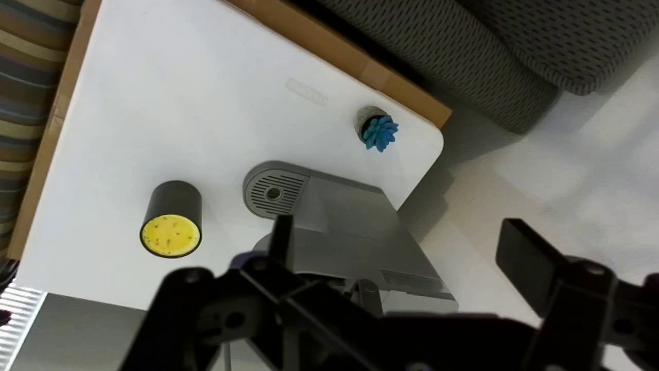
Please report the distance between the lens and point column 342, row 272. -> about 17.7 inches
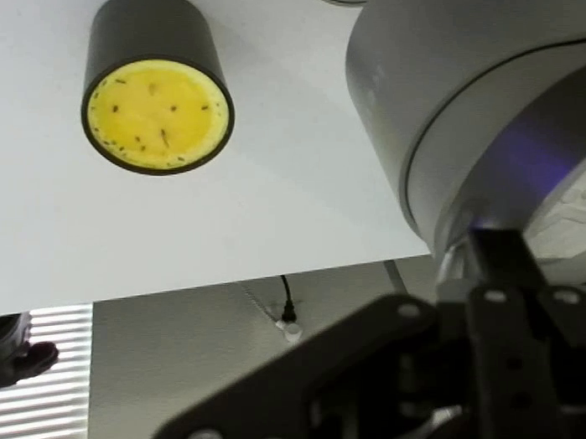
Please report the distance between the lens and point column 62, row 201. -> about 22.0 inches
